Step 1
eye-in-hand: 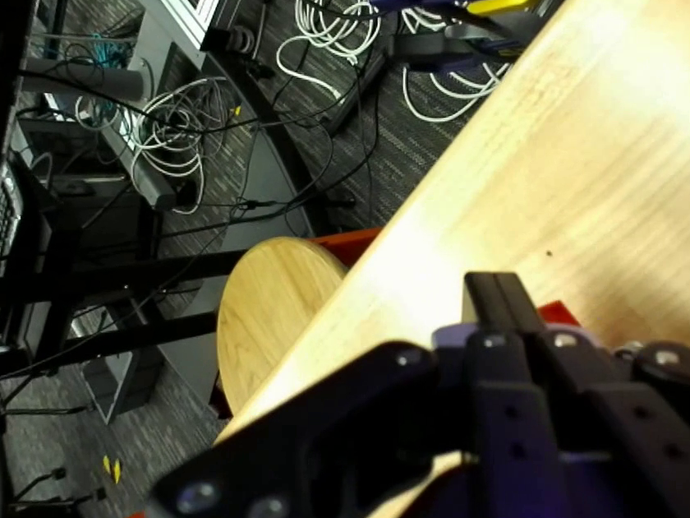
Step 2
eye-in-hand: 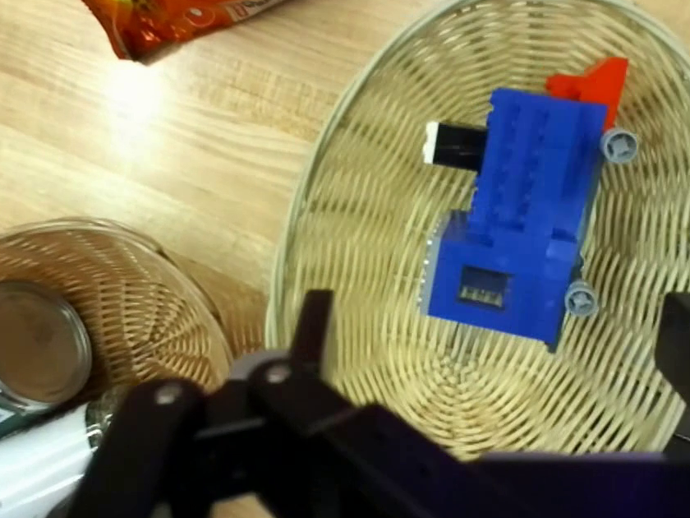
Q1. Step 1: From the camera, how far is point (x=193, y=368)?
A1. Close to 6.0 feet.

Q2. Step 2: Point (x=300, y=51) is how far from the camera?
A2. 1.0 feet.

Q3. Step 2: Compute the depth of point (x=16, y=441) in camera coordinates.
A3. I'd estimate 0.9 feet.

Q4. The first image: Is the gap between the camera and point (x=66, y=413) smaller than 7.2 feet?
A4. no

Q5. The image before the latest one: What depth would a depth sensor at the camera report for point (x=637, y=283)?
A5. I'd say 0.6 feet.

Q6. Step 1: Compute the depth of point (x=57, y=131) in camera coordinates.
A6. Maybe 7.4 feet.

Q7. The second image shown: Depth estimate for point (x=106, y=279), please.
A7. It's 1.1 feet away.

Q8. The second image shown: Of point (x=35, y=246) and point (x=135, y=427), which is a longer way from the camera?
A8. Point (x=35, y=246) is more distant.

